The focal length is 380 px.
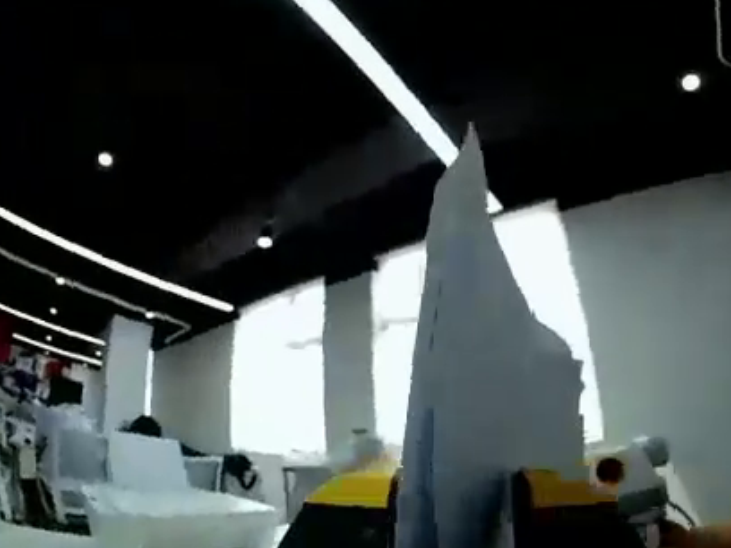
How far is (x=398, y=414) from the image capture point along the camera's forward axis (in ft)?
9.472

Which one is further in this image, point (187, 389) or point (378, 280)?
point (187, 389)

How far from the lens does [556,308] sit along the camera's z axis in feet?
7.753

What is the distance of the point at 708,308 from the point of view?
163.5cm

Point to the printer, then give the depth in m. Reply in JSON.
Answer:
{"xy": [178, 518], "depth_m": 0.544}

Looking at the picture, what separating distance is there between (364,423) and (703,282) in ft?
9.204

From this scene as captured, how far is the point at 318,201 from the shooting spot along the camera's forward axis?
10.287ft

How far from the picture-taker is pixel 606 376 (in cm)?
197.0

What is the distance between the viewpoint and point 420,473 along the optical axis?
8.7cm

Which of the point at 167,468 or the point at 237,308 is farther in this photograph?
the point at 237,308

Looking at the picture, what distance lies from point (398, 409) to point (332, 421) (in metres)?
0.704

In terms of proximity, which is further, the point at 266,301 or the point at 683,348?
the point at 266,301

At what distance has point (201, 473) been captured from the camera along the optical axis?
6.684 ft

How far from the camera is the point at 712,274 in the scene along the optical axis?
1.679 meters

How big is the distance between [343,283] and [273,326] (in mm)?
1098

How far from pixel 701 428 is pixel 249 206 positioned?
3.754m

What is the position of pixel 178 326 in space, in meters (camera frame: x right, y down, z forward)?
(-2.997, 0.762, 5.417)

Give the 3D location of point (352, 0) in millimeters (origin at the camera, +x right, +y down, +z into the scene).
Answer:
(-159, -1423, 1616)
